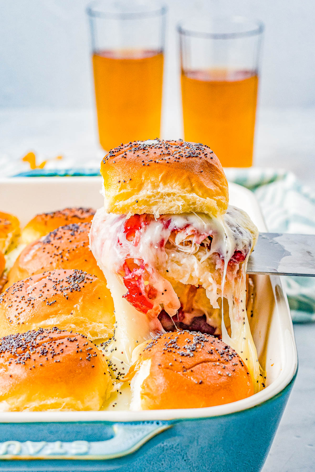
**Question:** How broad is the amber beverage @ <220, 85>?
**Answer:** about 6.2 centimeters

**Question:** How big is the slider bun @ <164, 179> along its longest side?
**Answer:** about 6.2 centimeters

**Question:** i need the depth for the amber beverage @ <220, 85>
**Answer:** about 63.1 centimeters

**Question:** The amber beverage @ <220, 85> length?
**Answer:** about 12.3 centimeters

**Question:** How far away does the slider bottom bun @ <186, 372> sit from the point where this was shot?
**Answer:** about 35.2 centimeters

